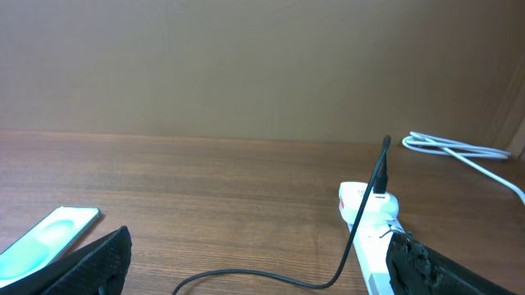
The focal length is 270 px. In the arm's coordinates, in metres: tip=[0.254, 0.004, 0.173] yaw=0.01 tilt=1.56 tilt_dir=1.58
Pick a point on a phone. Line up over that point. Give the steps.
Phone: at (47, 240)
Going straight down, the gripper lands: below the image
Offset right in the image: about -0.271 m
Offset up in the image: about 0.182 m
Image right, in the arm's axes = (cos(yaw), sin(yaw)) = (cos(0.01), sin(0.01)) = (1.000, 0.010)
Image up, in the arm's axes = (-sin(yaw), cos(yaw)) = (-0.010, 1.000)
Move = offset right * image right + offset up * image up = -0.271 * (1.000, 0.010) + 0.182 * (-0.010, 1.000) = (-0.273, 0.179) m
Goal = tip + move = (0.254, 0.004) + (-0.273, 0.179) = (-0.019, 0.183) m
Length of the move = sqrt((-0.273)^2 + 0.179^2) = 0.326 m
Lined up before the move (within 0.02 m)? 0.326 >= 0.02, so no
